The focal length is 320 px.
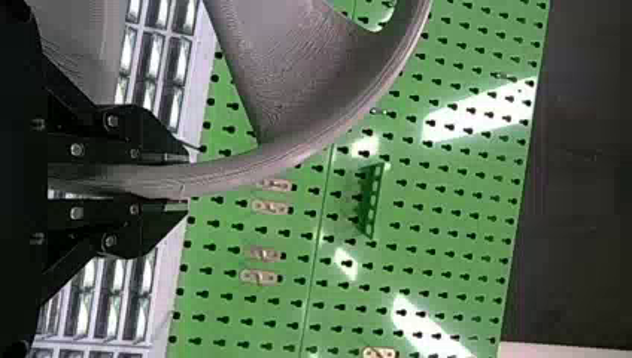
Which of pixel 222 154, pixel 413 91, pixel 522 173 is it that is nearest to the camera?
pixel 222 154

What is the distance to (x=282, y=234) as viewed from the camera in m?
0.70

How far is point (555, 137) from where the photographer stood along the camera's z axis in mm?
887

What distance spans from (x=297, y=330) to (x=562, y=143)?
0.87 metres

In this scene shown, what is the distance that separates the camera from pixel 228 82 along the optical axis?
2.213 ft

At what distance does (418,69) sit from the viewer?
74.5 cm

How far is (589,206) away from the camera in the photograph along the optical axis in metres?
0.91

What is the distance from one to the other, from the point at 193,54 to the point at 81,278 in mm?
391

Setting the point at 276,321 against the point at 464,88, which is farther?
the point at 464,88

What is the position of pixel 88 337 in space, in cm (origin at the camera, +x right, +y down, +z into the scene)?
(-35.5, 24.2, 49.3)

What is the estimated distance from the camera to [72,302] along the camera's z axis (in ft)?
1.60

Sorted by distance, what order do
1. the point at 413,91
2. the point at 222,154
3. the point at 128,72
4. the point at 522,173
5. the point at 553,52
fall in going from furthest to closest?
the point at 553,52 → the point at 522,173 → the point at 413,91 → the point at 222,154 → the point at 128,72

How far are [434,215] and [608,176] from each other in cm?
59.7

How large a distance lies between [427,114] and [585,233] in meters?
0.62

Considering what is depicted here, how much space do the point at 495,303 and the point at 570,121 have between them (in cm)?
55.2

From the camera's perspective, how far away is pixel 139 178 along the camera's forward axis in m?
0.12

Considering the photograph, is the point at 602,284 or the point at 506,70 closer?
the point at 506,70

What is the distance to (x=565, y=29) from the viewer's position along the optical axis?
879mm

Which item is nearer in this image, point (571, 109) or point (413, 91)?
point (413, 91)

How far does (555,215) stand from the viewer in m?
0.89

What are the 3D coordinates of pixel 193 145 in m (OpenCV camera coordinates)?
(-0.235, -0.069, 0.606)

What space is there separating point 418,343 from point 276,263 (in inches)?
15.31

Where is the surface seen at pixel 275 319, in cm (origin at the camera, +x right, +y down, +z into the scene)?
(-9.2, 29.8, 69.3)
